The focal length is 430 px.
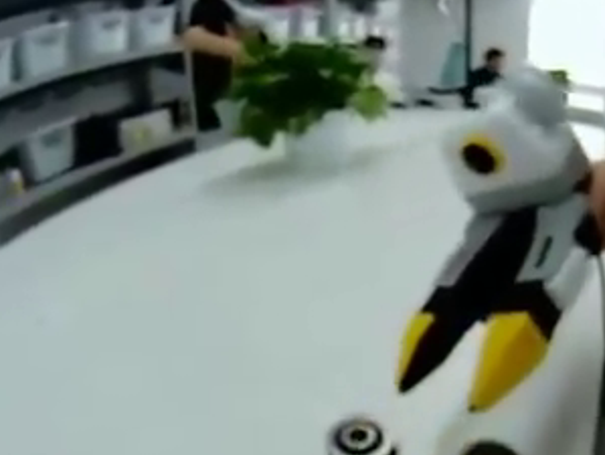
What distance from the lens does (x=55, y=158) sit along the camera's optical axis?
1.991 m

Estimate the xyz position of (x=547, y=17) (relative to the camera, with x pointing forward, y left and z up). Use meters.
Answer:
(3.825, -2.426, 2.508)

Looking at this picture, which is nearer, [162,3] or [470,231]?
[470,231]

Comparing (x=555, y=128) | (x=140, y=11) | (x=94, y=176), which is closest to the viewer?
(x=555, y=128)

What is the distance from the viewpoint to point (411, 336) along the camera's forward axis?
0.227m

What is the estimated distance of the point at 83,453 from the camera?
0.272 metres

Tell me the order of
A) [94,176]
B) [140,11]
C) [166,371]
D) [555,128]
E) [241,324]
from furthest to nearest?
[94,176]
[140,11]
[241,324]
[166,371]
[555,128]

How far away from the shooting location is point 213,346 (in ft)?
1.230

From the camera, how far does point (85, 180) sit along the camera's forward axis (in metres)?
2.354

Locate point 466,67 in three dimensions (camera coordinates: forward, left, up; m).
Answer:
(1.867, -0.719, 0.798)

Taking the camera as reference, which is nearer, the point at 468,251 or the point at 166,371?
the point at 468,251

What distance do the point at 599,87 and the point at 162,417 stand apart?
5002 millimetres

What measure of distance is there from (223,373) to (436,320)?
0.634ft

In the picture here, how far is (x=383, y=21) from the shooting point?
3.803 m

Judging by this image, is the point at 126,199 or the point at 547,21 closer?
the point at 126,199

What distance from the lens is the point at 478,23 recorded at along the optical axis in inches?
168.50

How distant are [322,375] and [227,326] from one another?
124 millimetres

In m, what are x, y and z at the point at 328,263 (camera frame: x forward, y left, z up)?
(0.491, -0.030, -0.042)

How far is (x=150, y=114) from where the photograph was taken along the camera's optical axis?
2.361 meters

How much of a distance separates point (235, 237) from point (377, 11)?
3.832 meters

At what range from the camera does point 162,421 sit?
0.295 m

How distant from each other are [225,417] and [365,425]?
110mm

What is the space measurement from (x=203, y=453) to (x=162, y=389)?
8.7cm
